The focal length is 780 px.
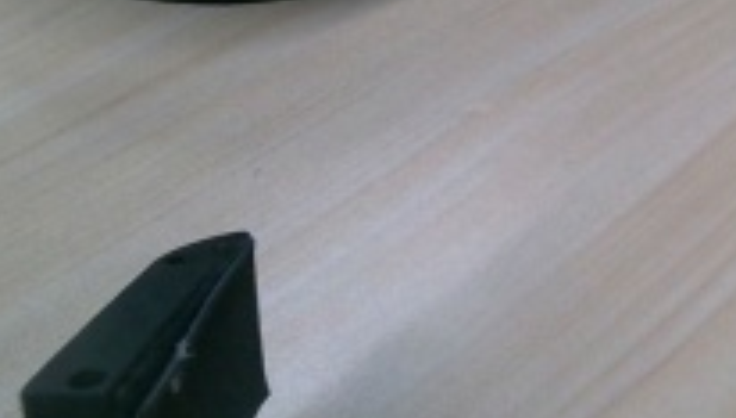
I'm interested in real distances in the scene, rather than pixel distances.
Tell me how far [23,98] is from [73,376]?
0.109 meters

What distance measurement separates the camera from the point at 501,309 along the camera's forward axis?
14.6 centimetres

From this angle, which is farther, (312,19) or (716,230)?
(312,19)

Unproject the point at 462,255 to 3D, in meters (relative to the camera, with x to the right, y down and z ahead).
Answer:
(0.019, 0.009, 0.151)

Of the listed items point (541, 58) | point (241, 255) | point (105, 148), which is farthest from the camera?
point (541, 58)

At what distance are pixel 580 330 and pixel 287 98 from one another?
0.077 meters

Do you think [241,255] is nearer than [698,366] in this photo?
Yes

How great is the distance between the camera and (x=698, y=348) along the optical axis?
0.144 m

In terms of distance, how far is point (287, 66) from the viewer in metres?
0.172

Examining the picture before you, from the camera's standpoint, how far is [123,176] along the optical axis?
0.509 feet

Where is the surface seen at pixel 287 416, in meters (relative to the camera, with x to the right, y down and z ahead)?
(-0.013, 0.035, 0.134)

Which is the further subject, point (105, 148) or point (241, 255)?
point (105, 148)

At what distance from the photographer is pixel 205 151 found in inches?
6.27

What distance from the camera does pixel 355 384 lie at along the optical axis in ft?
0.451

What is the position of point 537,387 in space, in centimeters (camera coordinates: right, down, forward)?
(3.1, 3.3, 13.9)

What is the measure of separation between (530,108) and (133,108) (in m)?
0.084

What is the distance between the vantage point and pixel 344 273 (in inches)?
5.82

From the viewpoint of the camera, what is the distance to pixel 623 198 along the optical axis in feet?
0.528

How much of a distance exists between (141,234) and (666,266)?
103 mm

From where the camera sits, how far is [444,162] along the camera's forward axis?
162 millimetres

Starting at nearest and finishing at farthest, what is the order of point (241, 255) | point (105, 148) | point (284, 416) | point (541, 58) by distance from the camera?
point (241, 255)
point (284, 416)
point (105, 148)
point (541, 58)

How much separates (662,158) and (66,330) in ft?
0.408

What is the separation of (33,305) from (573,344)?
97 mm
